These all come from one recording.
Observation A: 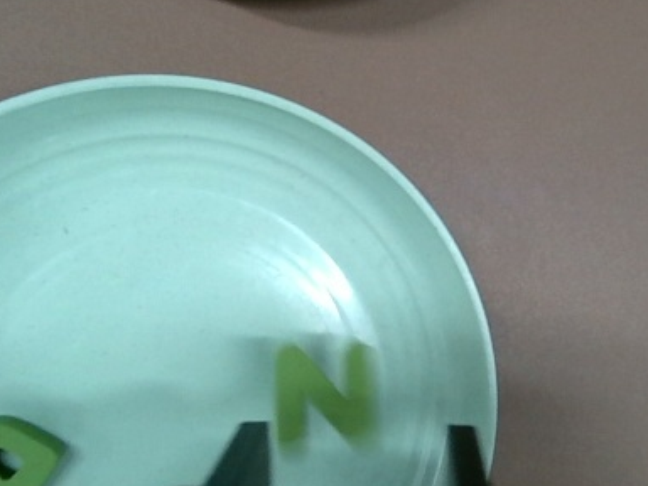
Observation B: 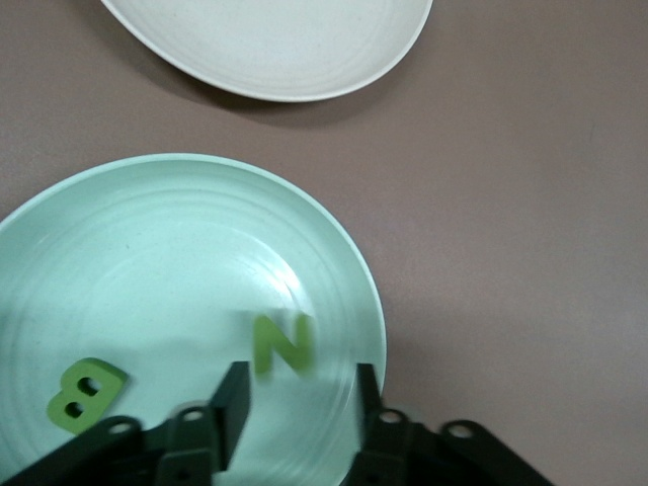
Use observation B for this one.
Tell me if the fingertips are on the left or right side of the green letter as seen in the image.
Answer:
right
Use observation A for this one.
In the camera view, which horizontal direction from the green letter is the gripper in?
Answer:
right
